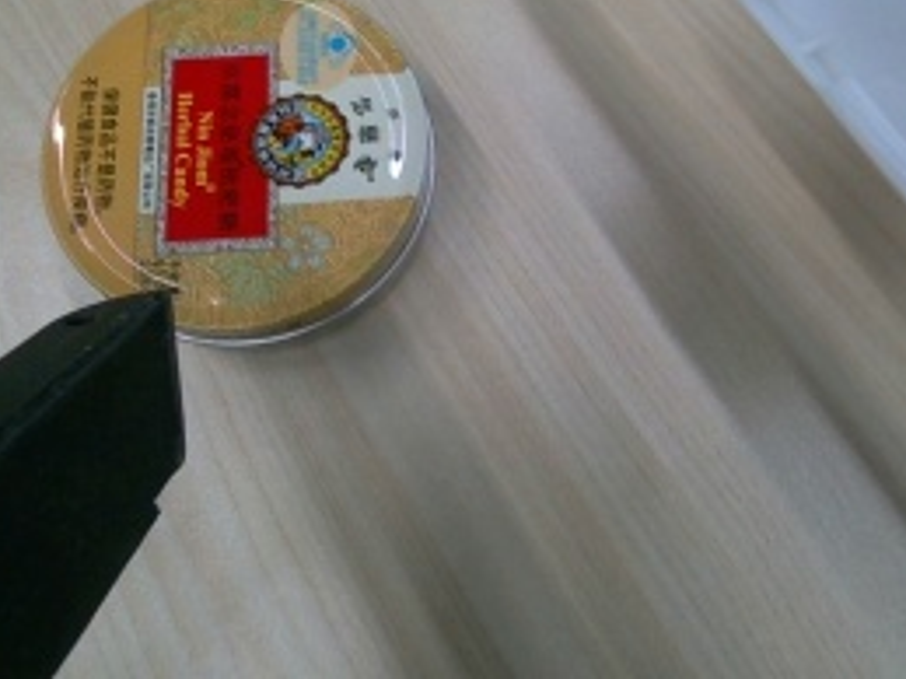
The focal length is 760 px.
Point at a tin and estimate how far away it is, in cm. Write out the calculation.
Position in the image: (236, 159)
Edges: (43, 162), (432, 162)
Size in pixels = 432 - 43 = 389 px
Real size ~ 7.0 cm
Distance = focal length * real size / size in pixels = 760 * 7.0 / 389 = 13.7 cm
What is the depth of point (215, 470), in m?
0.144
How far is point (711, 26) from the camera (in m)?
0.174
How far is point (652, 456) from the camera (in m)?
0.147
